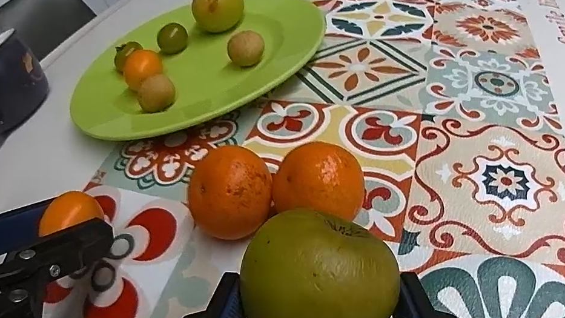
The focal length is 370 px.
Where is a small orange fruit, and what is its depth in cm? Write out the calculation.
Location: (321, 177)
Opposite edges: (276, 174), (364, 184)
Size in the image = sqrt((364 - 276)^2 + (184 - 174)^2) = 89 px
Actual size: about 3.7 cm
Depth = focal length * actual size / size in the image = 370 * 3.7 / 89 = 15.4 cm
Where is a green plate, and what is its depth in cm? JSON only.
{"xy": [211, 86], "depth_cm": 25.7}
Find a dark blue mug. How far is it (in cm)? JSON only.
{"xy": [5, 84], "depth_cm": 25.9}
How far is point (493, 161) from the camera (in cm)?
18.7
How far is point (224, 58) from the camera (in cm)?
28.5
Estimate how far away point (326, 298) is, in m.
0.094
